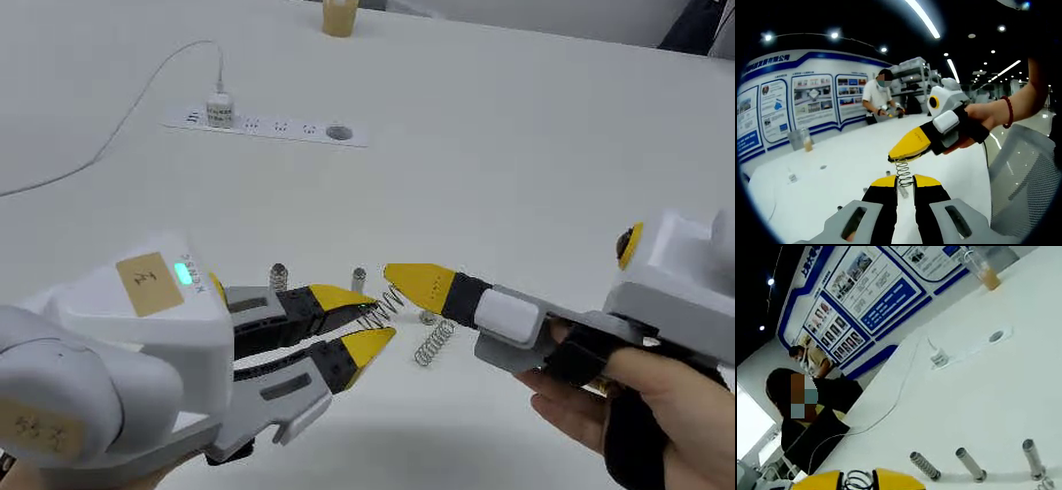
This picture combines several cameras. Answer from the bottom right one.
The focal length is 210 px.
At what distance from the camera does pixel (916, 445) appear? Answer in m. Looks like 0.360 m.
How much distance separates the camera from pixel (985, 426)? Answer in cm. Depth: 27.7 cm.
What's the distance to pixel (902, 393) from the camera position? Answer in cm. It's about 61.2 cm away.
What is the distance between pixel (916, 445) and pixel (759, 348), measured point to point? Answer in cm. About 521.2 cm.
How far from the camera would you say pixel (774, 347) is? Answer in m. Close to 4.470 m.
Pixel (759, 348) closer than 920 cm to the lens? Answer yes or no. Yes
